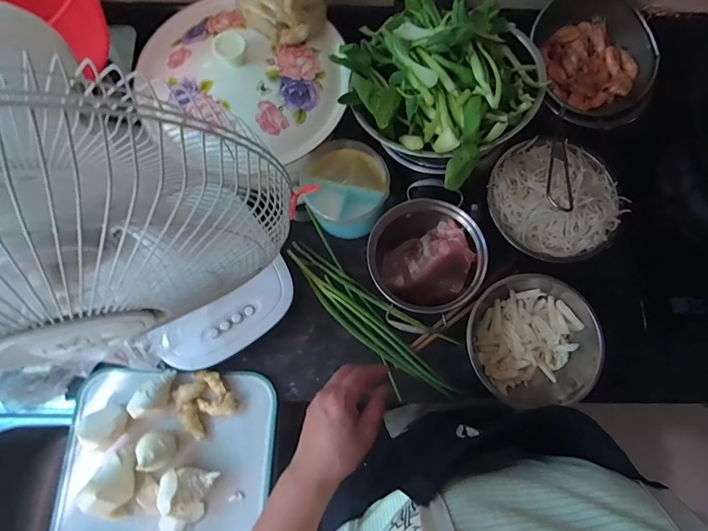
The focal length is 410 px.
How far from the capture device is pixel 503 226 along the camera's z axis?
0.584 metres

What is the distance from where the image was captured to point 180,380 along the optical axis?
0.589 meters

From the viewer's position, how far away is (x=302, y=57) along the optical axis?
1.790 ft

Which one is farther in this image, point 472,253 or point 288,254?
point 288,254

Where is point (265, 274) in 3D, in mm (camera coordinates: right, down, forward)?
(-121, 13, 587)

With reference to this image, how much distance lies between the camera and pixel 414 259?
583 millimetres

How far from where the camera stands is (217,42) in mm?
506

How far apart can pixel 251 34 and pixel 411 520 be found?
1.865 feet

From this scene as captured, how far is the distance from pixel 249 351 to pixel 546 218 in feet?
1.548

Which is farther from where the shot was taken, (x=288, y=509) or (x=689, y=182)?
(x=689, y=182)

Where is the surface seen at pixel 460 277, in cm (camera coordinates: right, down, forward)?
(15.3, 1.7, 57.2)

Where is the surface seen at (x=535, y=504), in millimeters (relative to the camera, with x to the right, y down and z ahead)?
(118, 155, 256)

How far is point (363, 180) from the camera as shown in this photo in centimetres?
62.3

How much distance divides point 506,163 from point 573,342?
10.90 inches

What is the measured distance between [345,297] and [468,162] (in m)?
0.285

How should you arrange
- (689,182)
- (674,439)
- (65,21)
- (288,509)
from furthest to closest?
1. (674,439)
2. (689,182)
3. (65,21)
4. (288,509)

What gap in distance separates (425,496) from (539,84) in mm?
440

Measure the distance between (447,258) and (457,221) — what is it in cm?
5.5

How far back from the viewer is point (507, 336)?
1.890 ft

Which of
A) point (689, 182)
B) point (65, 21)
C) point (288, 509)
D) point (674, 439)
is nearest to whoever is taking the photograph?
point (288, 509)

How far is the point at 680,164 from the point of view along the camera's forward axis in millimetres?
582

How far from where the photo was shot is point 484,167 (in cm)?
60.3

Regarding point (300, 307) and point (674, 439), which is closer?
point (300, 307)
